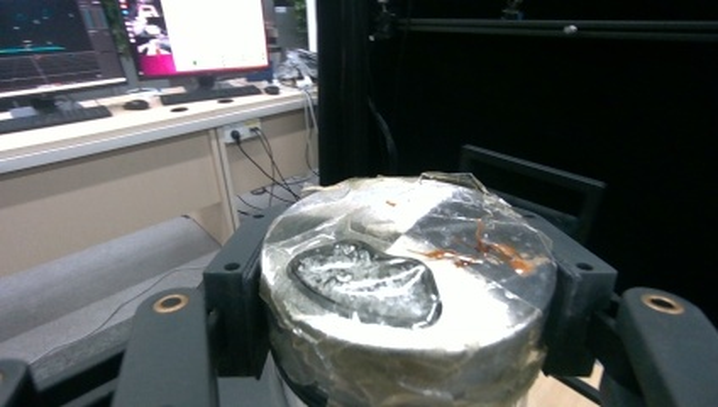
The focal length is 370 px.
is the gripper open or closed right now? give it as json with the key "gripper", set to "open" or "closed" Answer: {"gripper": "open"}
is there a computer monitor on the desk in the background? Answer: yes, there is
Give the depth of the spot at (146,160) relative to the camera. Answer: 4.4 feet
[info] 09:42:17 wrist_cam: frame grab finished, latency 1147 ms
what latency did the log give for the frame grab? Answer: the log gave a latency of 1147 ms.
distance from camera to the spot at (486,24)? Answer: 3.5 feet
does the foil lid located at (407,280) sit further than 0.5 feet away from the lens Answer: no
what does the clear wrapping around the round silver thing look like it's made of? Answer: it looks like clear plastic film or tape.
